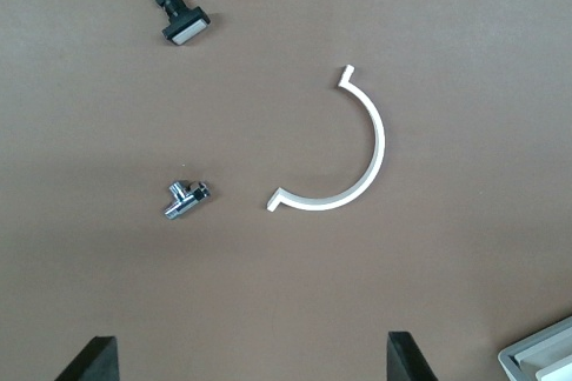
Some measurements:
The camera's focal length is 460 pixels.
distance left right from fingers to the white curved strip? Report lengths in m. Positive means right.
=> +0.007
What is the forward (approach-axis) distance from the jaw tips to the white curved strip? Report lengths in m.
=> 0.390
